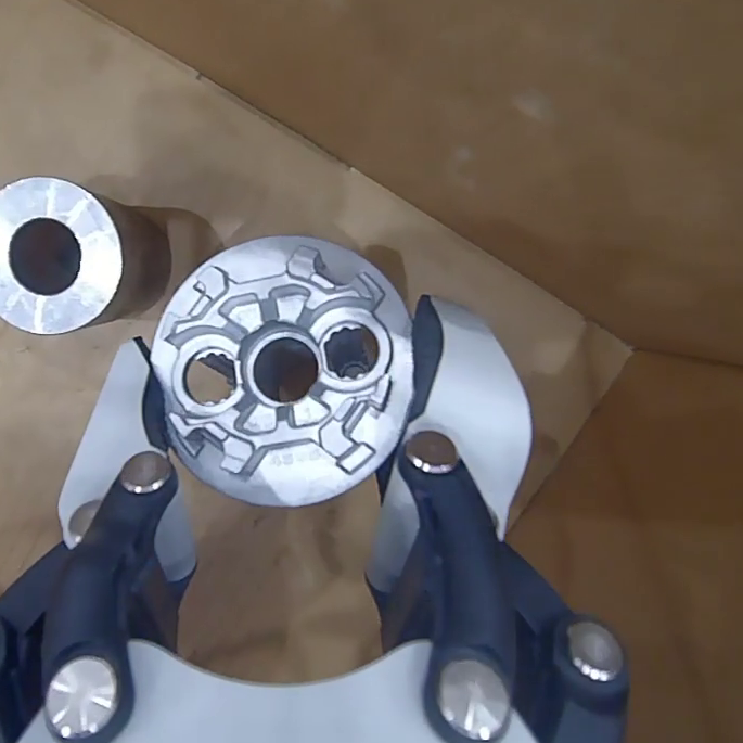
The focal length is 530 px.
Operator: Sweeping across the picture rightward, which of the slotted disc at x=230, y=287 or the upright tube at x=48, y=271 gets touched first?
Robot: the upright tube
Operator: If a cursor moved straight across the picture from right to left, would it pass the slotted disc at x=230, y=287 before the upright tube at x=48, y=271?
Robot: yes
